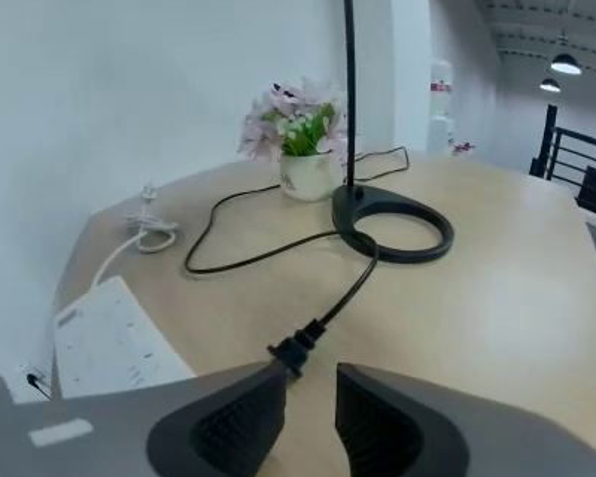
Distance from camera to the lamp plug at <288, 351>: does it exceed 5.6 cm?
yes
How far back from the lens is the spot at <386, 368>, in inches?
5.2 in
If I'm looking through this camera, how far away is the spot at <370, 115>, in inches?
42.9 in
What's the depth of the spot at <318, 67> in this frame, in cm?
93.1 cm
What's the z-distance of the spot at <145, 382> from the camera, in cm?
11.0 cm
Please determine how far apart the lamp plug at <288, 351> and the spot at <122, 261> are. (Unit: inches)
12.2 in
